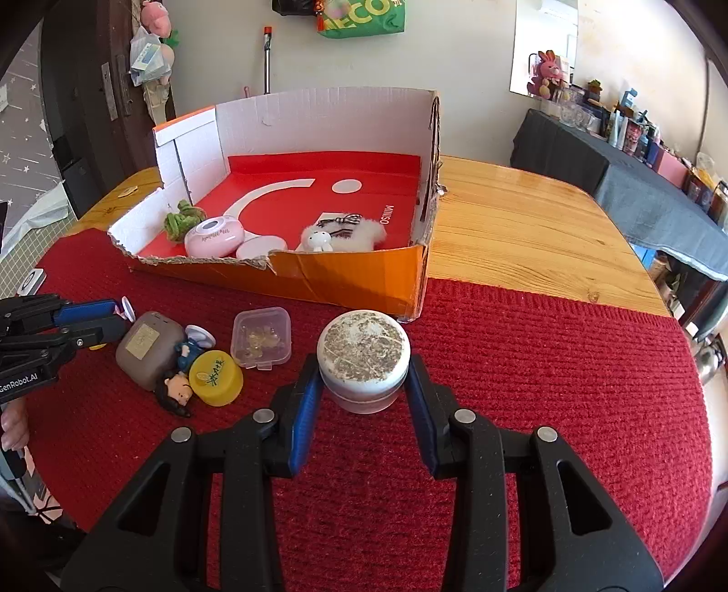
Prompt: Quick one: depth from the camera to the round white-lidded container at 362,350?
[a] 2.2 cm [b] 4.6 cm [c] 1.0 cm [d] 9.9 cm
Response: d

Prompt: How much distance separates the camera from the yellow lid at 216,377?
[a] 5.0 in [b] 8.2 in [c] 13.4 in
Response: a

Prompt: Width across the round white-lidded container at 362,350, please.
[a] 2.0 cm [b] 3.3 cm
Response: b

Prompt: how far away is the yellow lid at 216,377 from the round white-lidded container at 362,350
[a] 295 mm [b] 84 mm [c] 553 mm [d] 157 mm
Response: b

